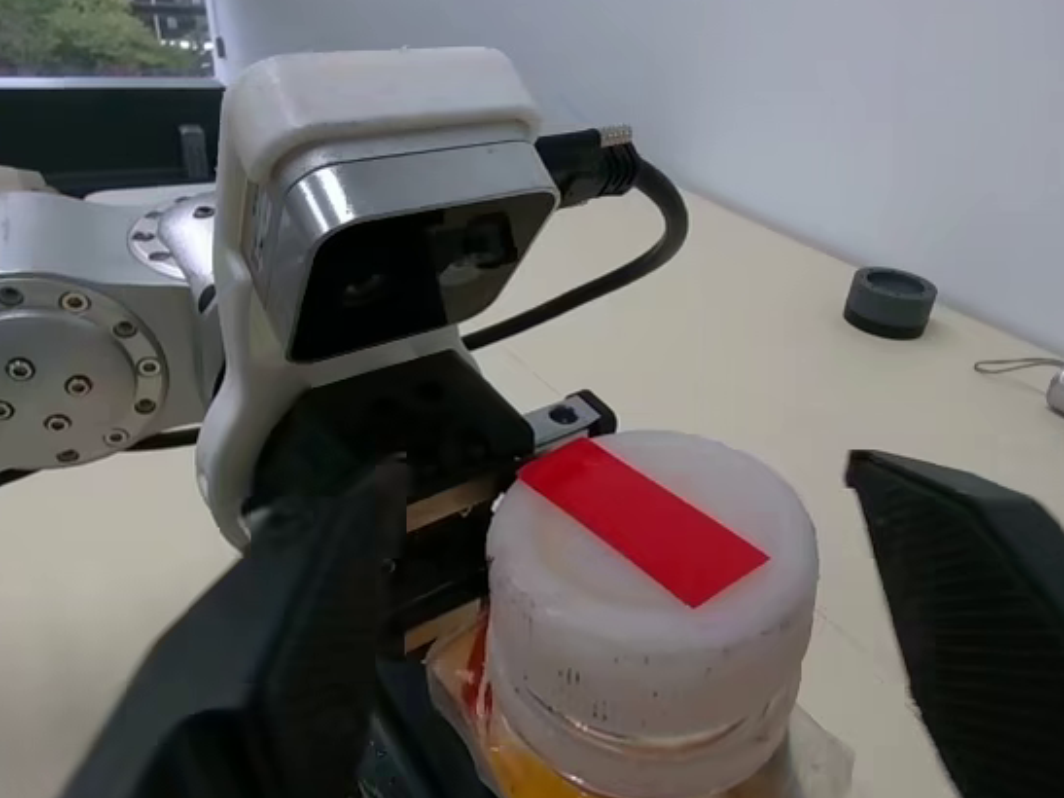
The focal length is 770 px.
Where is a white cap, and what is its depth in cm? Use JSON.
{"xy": [654, 699], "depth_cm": 8.9}
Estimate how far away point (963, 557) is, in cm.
7.8
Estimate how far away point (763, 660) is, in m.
0.092
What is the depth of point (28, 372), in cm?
17.8
